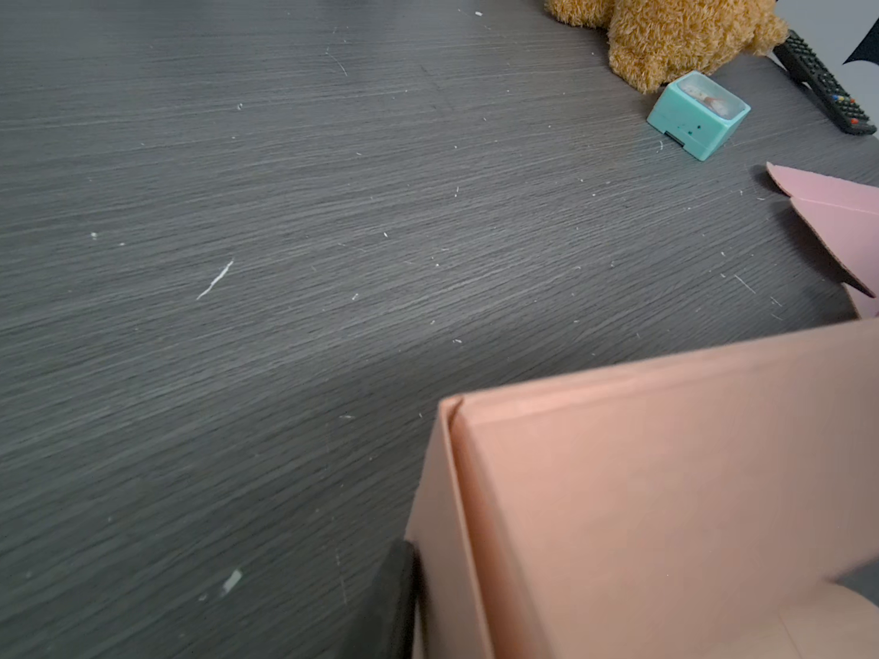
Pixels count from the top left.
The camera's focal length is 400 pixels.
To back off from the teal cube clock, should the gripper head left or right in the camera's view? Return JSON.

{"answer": "left"}

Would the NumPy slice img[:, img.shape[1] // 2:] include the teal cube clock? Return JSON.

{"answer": "yes"}

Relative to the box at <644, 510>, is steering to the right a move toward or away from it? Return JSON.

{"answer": "toward"}

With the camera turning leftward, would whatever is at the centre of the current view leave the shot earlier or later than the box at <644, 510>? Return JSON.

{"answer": "later"}

